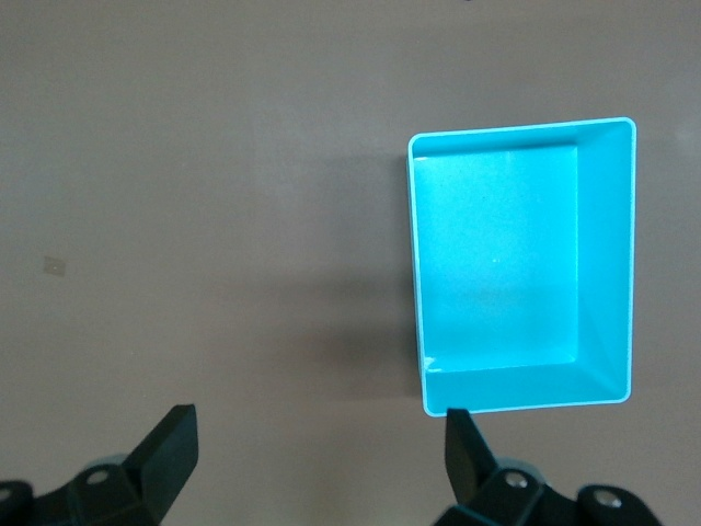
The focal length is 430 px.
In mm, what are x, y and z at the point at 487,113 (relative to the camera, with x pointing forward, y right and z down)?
(535, 171, -192)

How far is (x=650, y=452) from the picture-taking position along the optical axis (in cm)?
60.1

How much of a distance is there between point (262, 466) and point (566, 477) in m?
0.441

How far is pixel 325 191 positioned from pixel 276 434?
13.76 inches

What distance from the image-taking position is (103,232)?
56.3 cm

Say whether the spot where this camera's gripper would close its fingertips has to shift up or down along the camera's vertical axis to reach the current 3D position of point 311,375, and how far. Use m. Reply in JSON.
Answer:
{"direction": "down", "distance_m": 0.094}

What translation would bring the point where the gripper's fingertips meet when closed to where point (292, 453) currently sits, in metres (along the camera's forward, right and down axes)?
(0.443, -0.076, 0.211)

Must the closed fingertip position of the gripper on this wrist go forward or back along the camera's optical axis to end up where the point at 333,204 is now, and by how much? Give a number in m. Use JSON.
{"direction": "forward", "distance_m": 0.390}

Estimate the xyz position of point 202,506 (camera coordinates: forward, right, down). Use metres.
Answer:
(0.622, -0.224, 0.358)

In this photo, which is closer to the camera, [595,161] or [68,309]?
[595,161]

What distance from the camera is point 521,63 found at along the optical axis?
52.5 cm

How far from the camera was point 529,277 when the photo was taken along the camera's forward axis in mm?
563

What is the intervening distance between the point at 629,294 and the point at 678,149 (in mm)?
218

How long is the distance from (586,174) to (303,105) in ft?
1.205

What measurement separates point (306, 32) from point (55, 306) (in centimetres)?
49.7

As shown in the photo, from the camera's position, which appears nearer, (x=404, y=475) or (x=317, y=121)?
(x=317, y=121)

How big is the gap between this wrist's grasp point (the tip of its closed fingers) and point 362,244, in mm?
408

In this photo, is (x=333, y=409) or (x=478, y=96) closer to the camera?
(x=478, y=96)

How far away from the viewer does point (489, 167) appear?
543 mm

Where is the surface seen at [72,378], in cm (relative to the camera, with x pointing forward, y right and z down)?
(59.4, -39.7, 16.1)

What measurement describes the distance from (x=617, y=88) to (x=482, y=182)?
203mm

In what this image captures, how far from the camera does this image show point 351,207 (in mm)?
555

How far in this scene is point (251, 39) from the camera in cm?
52.5

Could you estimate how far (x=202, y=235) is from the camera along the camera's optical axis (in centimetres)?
56.2

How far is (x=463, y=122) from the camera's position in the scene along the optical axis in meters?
0.537
